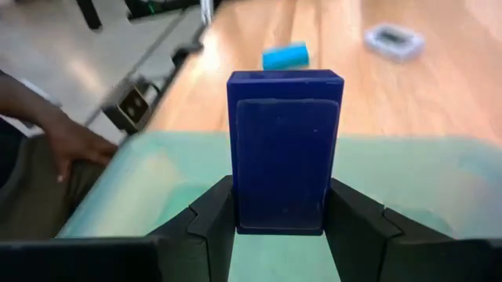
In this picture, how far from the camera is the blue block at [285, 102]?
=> Around 7.6 centimetres
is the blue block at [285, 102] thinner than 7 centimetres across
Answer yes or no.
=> Yes
